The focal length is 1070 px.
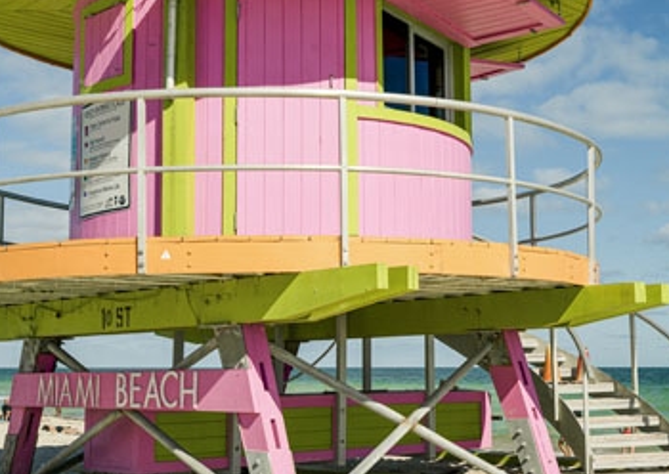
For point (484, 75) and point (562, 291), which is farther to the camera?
point (484, 75)

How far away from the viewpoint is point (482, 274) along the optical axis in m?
8.58

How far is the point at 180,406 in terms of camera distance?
29.4 ft

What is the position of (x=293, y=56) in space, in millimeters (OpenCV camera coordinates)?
(-363, -1636, 9743)

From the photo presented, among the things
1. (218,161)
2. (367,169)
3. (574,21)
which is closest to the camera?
(367,169)

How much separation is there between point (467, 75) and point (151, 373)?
15.8ft

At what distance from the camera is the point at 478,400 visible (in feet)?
48.6

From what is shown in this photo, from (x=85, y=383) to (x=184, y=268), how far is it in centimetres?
255

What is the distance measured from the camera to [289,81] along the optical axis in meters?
9.71

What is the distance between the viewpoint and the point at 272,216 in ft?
30.6

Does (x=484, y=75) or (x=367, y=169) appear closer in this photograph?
(x=367, y=169)

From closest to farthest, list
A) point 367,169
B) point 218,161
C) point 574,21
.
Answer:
point 367,169
point 218,161
point 574,21

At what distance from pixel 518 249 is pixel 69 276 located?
3.62 metres

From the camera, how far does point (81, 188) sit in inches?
424

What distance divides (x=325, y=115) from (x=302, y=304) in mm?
2141

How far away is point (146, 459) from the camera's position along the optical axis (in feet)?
38.3

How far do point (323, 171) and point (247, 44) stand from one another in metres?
1.80

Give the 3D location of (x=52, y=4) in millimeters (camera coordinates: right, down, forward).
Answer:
(-3088, -2570, 12138)

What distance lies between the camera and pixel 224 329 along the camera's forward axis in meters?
8.90

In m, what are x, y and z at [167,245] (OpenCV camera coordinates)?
(-1.26, 0.06, 8.32)

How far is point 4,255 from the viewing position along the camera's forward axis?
902cm

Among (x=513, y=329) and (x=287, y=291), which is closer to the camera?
(x=287, y=291)

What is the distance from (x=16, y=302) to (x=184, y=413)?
7.57ft
